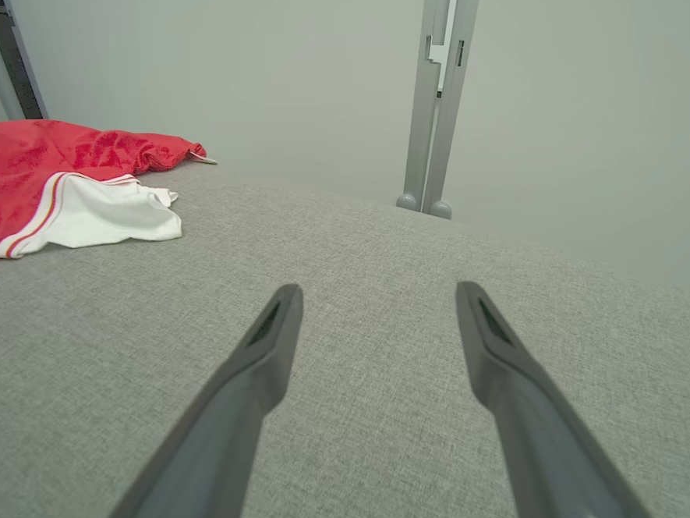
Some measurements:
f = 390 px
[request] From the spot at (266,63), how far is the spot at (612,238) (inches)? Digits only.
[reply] 27.0
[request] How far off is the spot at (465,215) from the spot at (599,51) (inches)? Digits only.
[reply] 12.3
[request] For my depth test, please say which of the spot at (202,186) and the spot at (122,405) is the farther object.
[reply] spot at (202,186)
